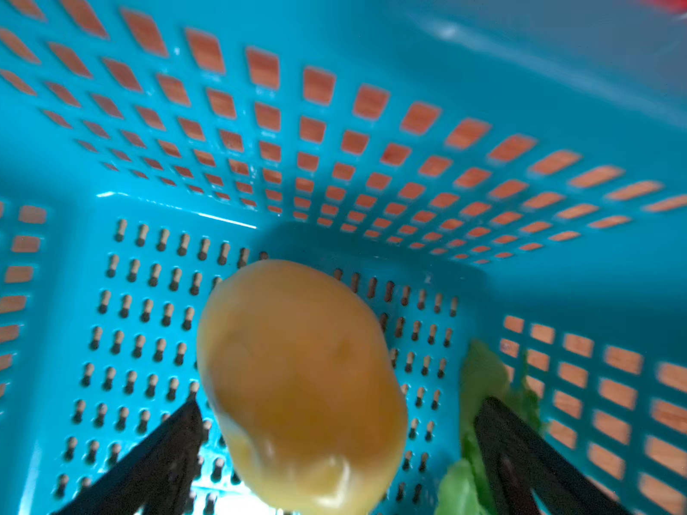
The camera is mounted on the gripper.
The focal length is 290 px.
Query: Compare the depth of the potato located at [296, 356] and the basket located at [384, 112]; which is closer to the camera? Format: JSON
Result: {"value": "basket"}
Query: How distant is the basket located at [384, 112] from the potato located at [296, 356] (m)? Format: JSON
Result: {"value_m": 0.071}
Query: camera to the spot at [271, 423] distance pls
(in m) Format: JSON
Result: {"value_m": 0.088}
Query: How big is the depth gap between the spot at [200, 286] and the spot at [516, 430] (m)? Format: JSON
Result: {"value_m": 0.054}
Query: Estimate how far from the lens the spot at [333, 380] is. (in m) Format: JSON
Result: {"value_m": 0.093}
